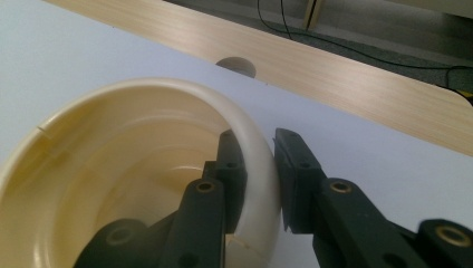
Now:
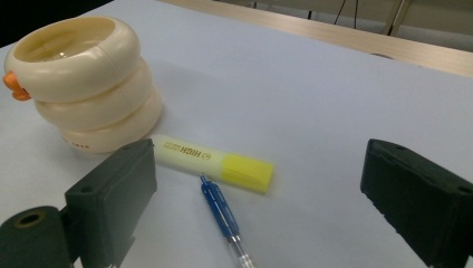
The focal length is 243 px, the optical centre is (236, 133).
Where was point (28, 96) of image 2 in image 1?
out of view
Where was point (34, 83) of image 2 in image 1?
out of view
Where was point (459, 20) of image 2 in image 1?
out of view
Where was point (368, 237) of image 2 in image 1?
out of view
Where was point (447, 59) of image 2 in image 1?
[309, 65]
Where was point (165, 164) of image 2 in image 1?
out of view
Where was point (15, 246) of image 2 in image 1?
on the gripper
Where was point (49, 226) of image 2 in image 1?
on the gripper
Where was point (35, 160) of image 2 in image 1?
out of view
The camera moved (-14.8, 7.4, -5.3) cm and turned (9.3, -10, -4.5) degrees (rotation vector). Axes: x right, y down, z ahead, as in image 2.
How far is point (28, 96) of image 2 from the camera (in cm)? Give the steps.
Match in image 1: out of view, so can't triangulate
Depth by eye ≈ 17.8 cm
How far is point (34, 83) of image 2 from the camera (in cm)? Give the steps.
Match in image 1: out of view, so can't triangulate
Depth by eye ≈ 16.8 cm
